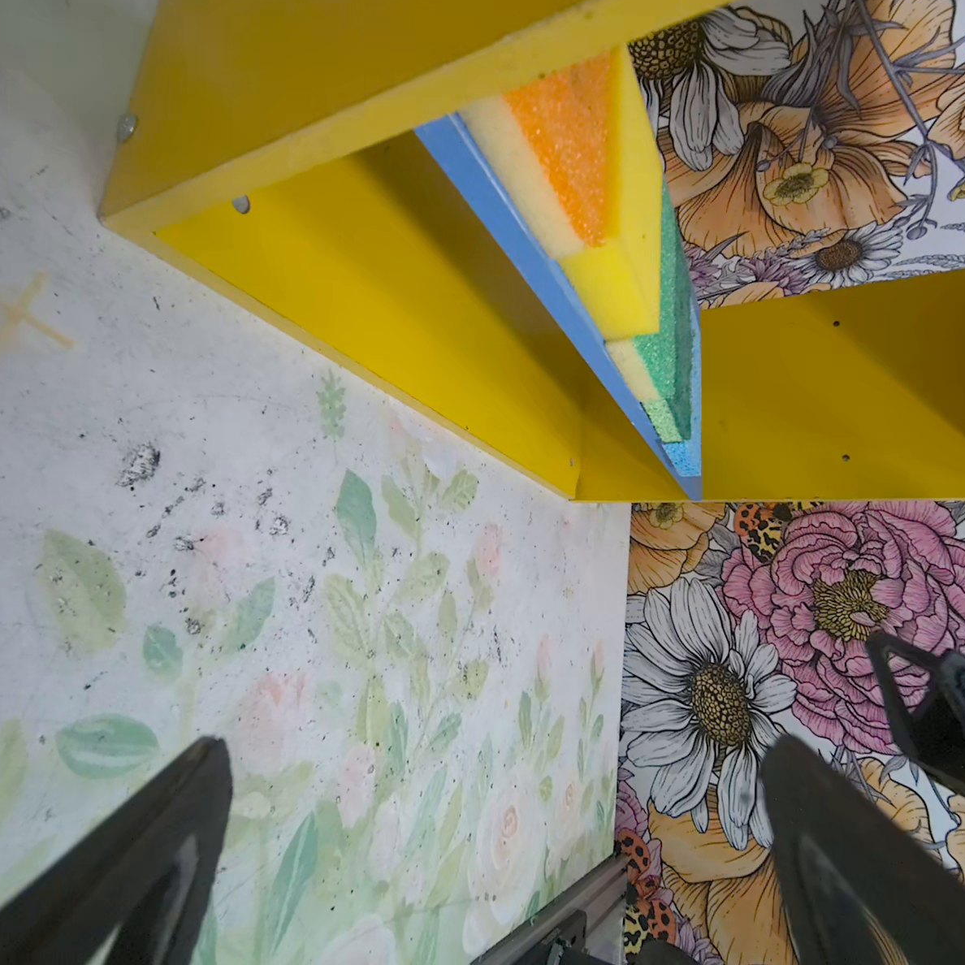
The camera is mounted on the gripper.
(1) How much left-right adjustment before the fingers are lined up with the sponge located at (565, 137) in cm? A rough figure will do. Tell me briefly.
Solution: Should be 2 cm right.
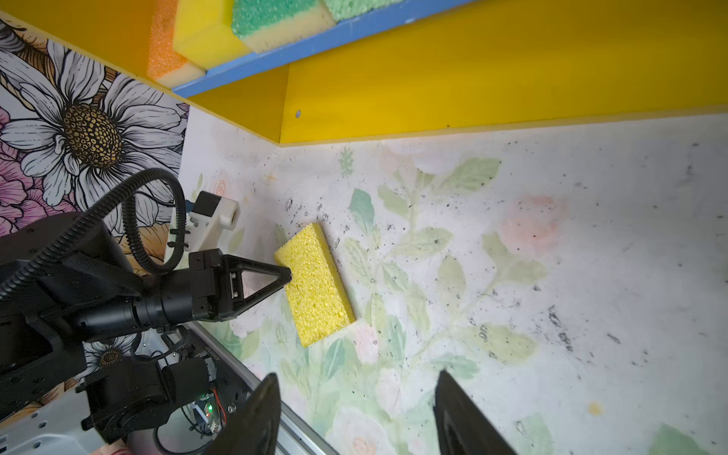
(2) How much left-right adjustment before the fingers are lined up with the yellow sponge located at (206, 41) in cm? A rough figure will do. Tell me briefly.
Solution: Should be 10 cm left.
